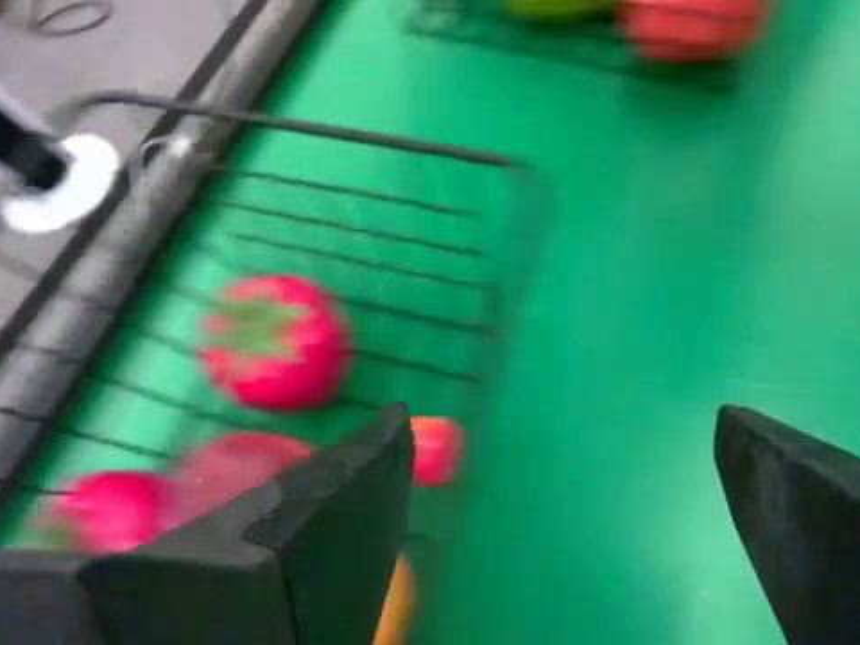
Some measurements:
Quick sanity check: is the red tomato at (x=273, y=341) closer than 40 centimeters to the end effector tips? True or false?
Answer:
true
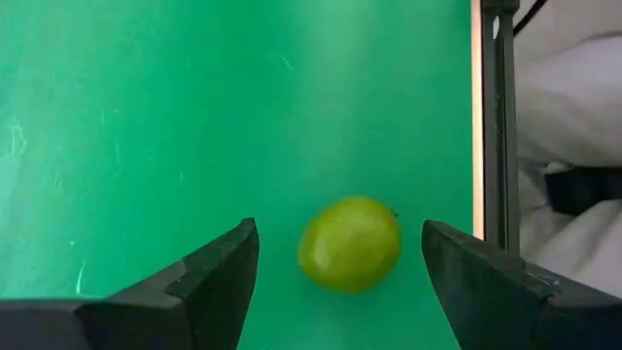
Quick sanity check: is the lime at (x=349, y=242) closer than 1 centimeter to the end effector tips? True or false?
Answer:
false
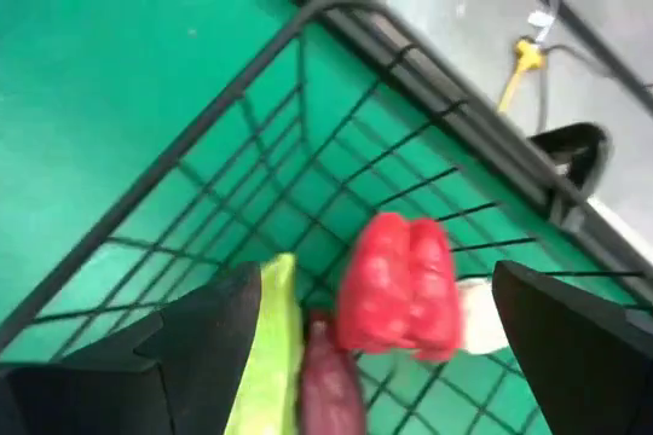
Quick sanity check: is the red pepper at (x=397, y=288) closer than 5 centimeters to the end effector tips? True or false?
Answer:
false
